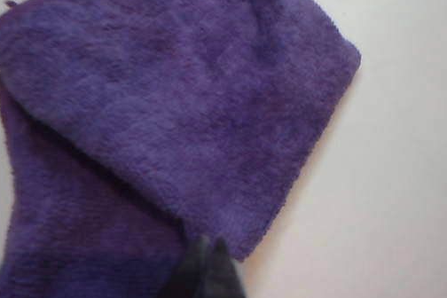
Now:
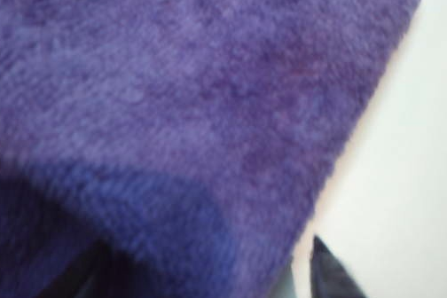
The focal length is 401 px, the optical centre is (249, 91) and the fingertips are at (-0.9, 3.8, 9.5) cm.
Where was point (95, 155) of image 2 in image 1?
[152, 156]
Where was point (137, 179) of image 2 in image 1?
[175, 172]
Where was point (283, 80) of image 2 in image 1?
[265, 115]
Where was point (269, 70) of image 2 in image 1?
[256, 109]
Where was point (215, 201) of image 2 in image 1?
[221, 191]
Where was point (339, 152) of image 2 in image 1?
[302, 161]
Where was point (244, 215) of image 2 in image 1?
[239, 200]
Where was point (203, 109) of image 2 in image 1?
[212, 135]
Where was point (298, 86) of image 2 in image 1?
[275, 119]
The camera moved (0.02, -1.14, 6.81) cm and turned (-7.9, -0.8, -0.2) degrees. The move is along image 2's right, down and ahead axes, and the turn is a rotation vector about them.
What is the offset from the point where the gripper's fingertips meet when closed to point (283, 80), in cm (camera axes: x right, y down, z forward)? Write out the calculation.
Match in image 1: (265, 115)
Lens distortion: small
Without the rotation = (265, 115) rotated by (7.9, 0.8, 0.2) degrees = (271, 60)
Shift in y = 60 - 80 = -20 px
Pixels from centre = 60 - 91 = -31 px
Depth = (focal length * move down - pixels from centre * move ahead) / shift = (401 * (-1.14) - (-31) * 6.81) / (-20) = (-457.14 - (-211.11)) / (-20) = -246.03 / (-20) = 12.3 cm
Right of the camera = (x - centre x) * depth / focal length = (283 - 249) * 12.3 / 401 = 1.0 cm
Down from the camera = (y - centre y) * depth / focal length = (80 - 91) * 12.3 / 401 = -0.3 cm
Offset = (right, down, depth) - fingertips = (1.0, -0.3, 12.3) - (-0.9, 3.8, 9.5) = (1.9, -4.1, 2.8) cm
Is that point where the fingertips would close? no
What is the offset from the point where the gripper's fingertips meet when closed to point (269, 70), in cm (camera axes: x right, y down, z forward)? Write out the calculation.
Match in image 1: (256, 109)
Lens distortion: small
Without the rotation = (256, 109) rotated by (7.9, 0.8, 0.2) degrees = (262, 54)
Shift in y = 54 - 70 = -16 px
Pixels from centre = 54 - 91 = -37 px
Depth = (focal length * move down - pixels from centre * move ahead) / shift = (401 * (-1.14) - (-37) * 6.81) / (-16) = (-457.14 - (-251.97)) / (-16) = -205.17 / (-16) = 12.8 cm
Right of the camera = (x - centre x) * depth / focal length = (269 - 249) * 12.8 / 401 = 0.6 cm
Down from the camera = (y - centre y) * depth / focal length = (70 - 91) * 12.8 / 401 = -0.7 cm
Offset = (right, down, depth) - fingertips = (0.6, -0.7, 12.8) - (-0.9, 3.8, 9.5) = (1.5, -4.5, 3.3) cm
Is that point where the fingertips would close? no
